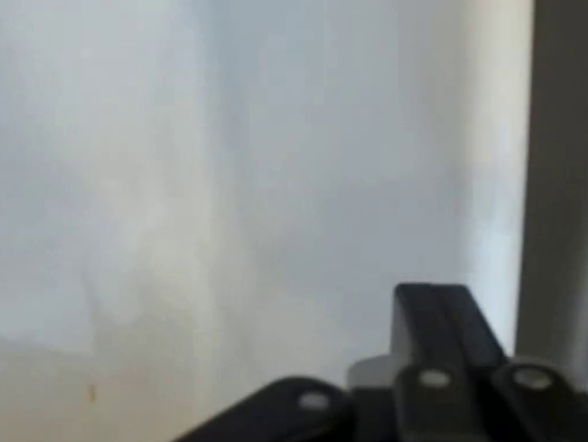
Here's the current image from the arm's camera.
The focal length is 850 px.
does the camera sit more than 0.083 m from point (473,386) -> Yes
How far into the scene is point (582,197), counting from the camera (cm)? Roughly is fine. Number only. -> 18
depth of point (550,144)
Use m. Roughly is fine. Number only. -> 0.18
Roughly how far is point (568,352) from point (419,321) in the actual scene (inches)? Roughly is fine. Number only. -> 2
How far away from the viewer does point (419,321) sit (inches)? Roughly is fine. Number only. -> 6
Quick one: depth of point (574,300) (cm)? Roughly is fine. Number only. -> 19
